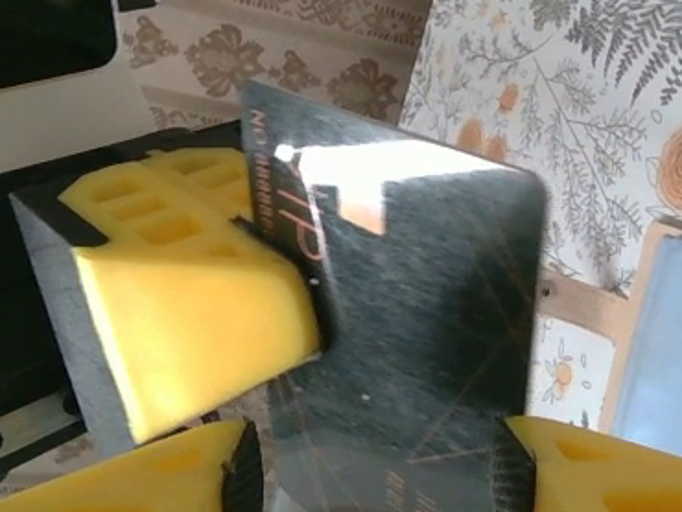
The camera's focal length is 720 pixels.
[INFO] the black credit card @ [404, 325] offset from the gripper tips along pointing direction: 0.01m
